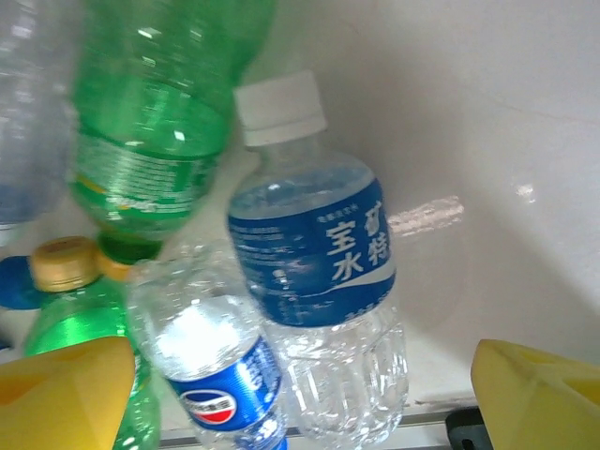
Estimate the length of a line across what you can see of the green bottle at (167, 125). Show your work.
Real size ≈ 5.1 cm
Edges: (78, 111), (228, 136)
Size in pixels = √((228 - 78)² + (136 - 111)²) = 152 px
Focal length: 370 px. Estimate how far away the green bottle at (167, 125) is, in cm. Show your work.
Distance = focal length · real size / size in pixels = 370 · 5.1 / 152 = 12.4 cm
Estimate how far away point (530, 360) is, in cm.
7.9
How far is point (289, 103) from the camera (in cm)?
12.4
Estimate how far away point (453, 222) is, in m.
0.173
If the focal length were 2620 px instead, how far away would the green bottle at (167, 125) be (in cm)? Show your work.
Distance = focal length · real size / size in pixels = 2620 · 5.1 / 152 = 87.9 cm
